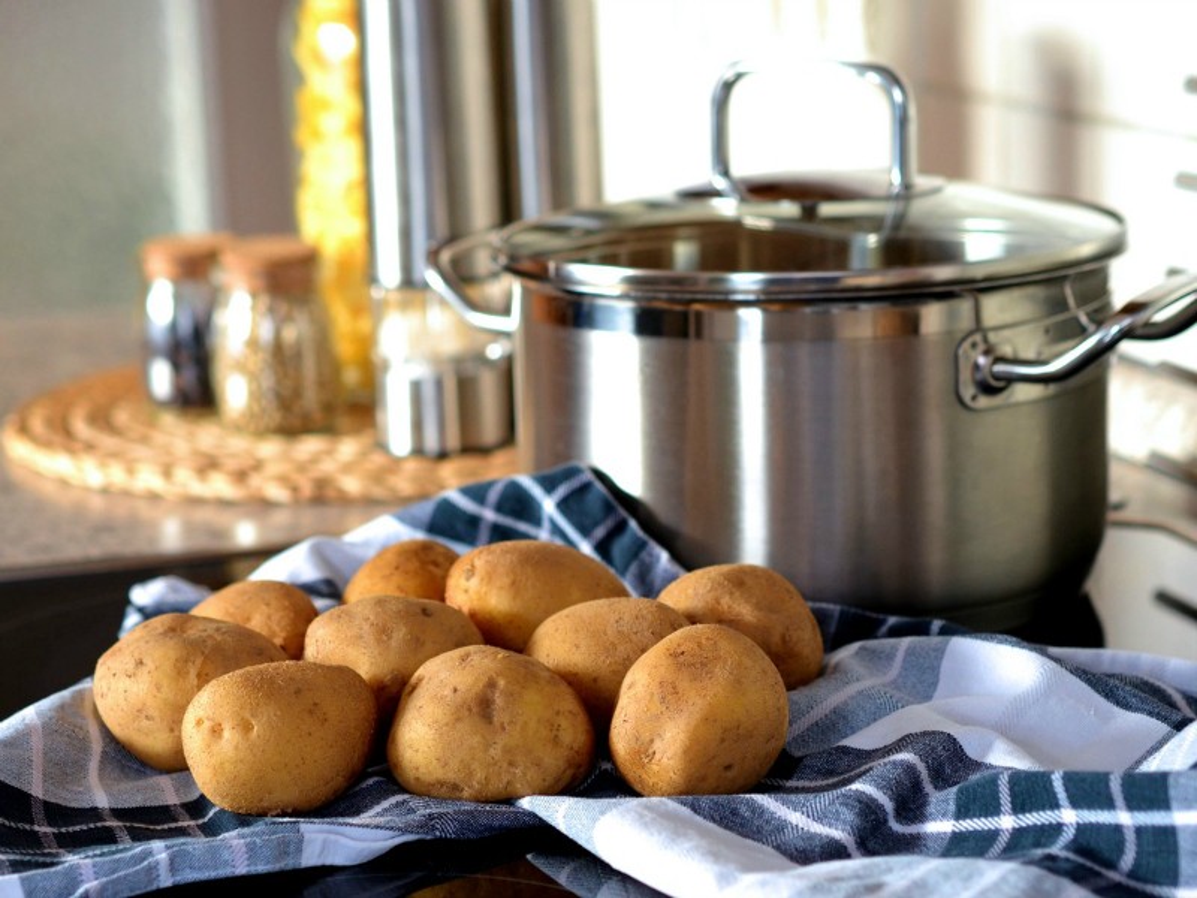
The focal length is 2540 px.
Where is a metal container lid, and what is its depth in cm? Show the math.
Position in the image: (811, 229)
Edge pixels: (493, 243), (1121, 220)
Apparent span = sqrt((1121 - 493)**2 + (243 - 220)**2) = 628 px
Actual span ~ 25.2 cm
Depth = focal length * actual span / apparent span = 2540 * 25.2 / 628 = 101.9 cm
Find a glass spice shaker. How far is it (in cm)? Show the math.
Position in the image: (273, 340)
Edge pixels: (264, 237), (282, 433)
Apparent span = sqrt((282 - 264)**2 + (433 - 237)**2) = 197 px
Actual span ~ 10.9 cm
Depth = focal length * actual span / apparent span = 2540 * 10.9 / 197 = 140.5 cm
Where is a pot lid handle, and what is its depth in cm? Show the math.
Position in the image: (864, 71)
Edge pixels: (711, 127), (913, 123)
Apparent span = sqrt((913 - 711)**2 + (127 - 123)**2) = 202 px
Actual span ~ 8.5 cm
Depth = focal length * actual span / apparent span = 2540 * 8.5 / 202 = 106.9 cm
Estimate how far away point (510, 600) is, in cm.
91.3
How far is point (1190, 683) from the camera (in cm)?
91.3
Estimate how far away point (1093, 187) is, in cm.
130.7
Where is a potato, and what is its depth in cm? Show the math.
Position in the image: (488, 728)
Edge pixels: (392, 725), (593, 732)
Apparent span = sqrt((593 - 392)**2 + (732 - 725)**2) = 201 px
Actual span ~ 6.5 cm
Depth = focal length * actual span / apparent span = 2540 * 6.5 / 201 = 82.1 cm
